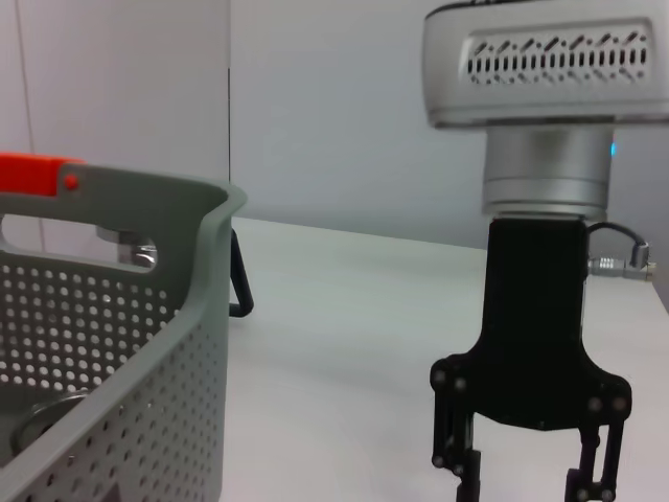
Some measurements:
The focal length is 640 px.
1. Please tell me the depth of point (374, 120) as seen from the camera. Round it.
34in
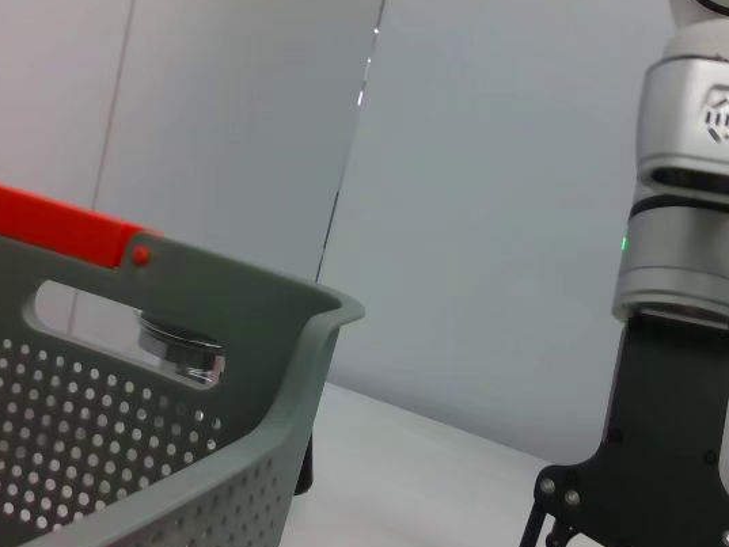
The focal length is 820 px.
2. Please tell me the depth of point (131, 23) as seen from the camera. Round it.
22in
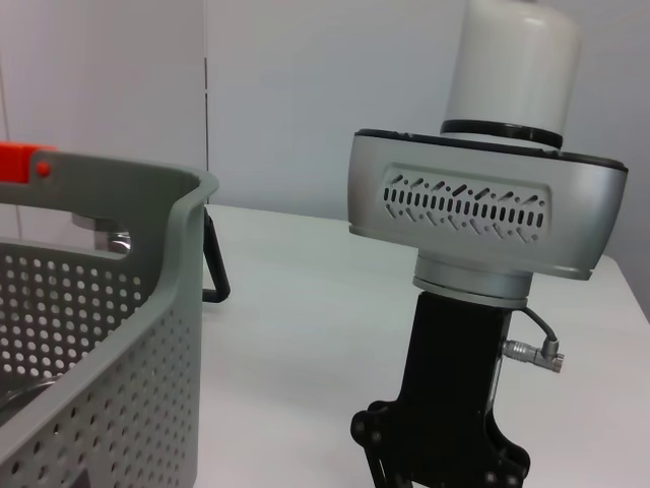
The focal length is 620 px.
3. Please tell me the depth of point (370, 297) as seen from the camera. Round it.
25in
